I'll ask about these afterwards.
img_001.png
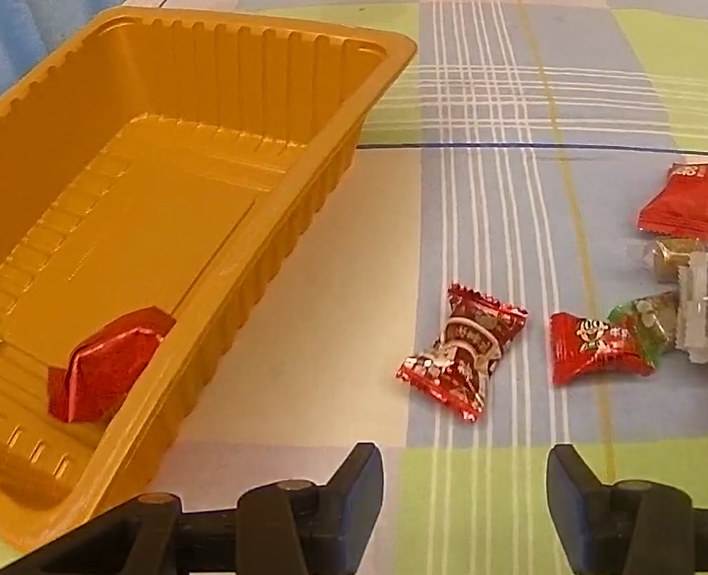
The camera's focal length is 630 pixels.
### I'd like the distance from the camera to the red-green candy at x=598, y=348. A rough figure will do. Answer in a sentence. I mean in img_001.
The image puts the red-green candy at x=598, y=348 at a depth of 23 centimetres.

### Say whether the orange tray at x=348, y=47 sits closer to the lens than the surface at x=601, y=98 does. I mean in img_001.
yep

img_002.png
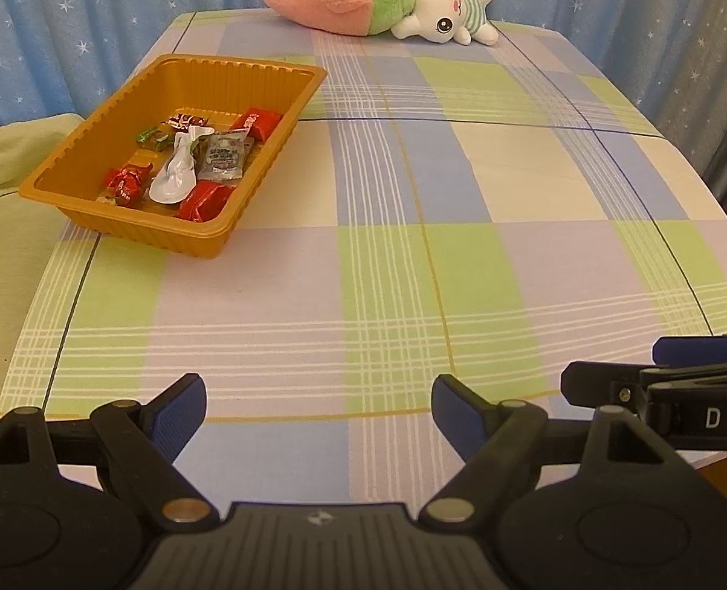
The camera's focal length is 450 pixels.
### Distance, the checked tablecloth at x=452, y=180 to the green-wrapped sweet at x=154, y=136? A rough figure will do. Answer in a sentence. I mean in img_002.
The estimated distance from the green-wrapped sweet at x=154, y=136 to the checked tablecloth at x=452, y=180 is 33 centimetres.

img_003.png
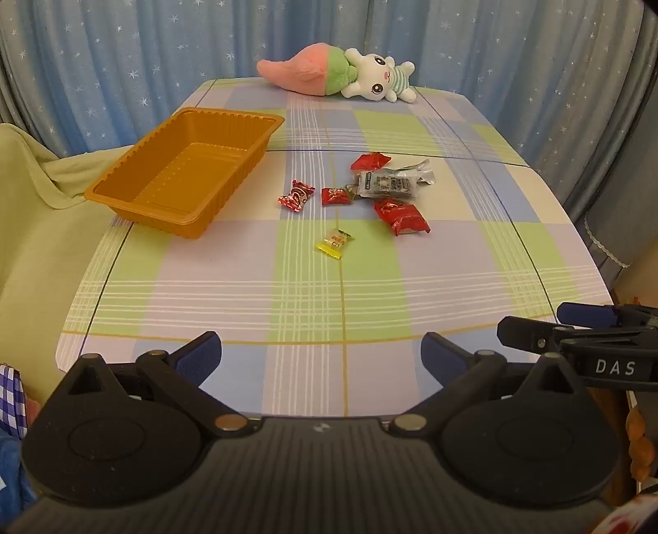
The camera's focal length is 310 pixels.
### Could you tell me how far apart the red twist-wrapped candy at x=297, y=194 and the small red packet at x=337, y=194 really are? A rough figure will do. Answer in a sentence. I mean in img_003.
The vector from the red twist-wrapped candy at x=297, y=194 to the small red packet at x=337, y=194 has a length of 6 centimetres.

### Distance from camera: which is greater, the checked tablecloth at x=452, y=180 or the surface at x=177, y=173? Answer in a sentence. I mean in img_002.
Of the checked tablecloth at x=452, y=180 and the surface at x=177, y=173, the camera is farther from the checked tablecloth at x=452, y=180.

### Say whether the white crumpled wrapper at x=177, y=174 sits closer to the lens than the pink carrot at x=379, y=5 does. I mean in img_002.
yep

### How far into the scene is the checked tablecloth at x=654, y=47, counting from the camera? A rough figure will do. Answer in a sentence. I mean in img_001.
The distance from the camera to the checked tablecloth at x=654, y=47 is 39 centimetres.

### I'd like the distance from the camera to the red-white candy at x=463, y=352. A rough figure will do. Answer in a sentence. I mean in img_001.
Relative to the camera, the red-white candy at x=463, y=352 sits at a depth of 24 centimetres.

